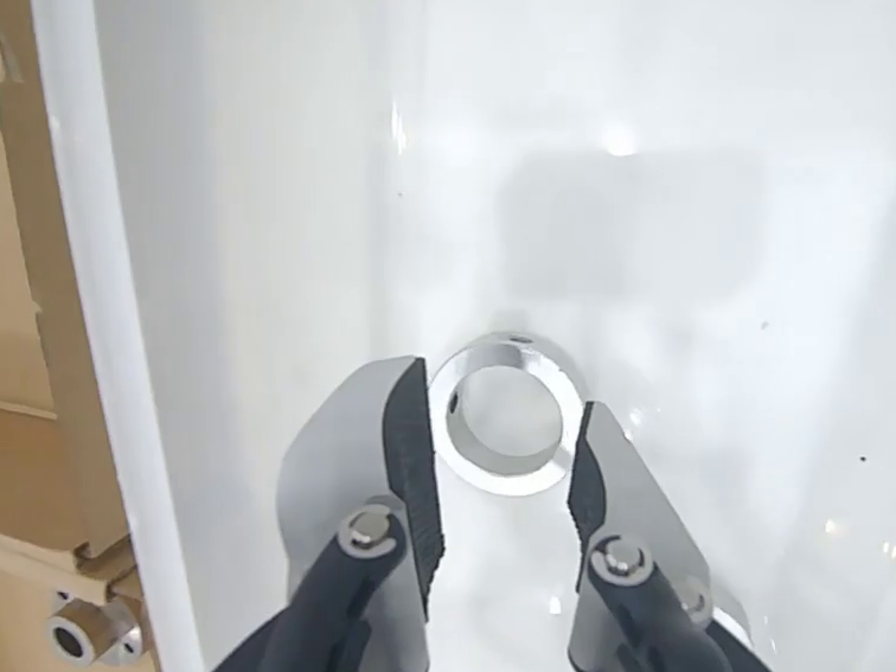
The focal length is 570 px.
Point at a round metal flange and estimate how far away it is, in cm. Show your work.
Location: (469, 458)
Edge pixels: (485, 490), (522, 333)
Apparent span = √((522 − 485)² + (490 − 333)²) = 161 px
Physical span ≈ 5.1 cm
Depth = focal length × physical span ÷ apparent span = 570 × 5.1 ÷ 161 = 18.1 cm
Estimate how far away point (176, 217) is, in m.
0.189
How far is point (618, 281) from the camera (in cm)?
16.3
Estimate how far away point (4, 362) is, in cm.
23.8
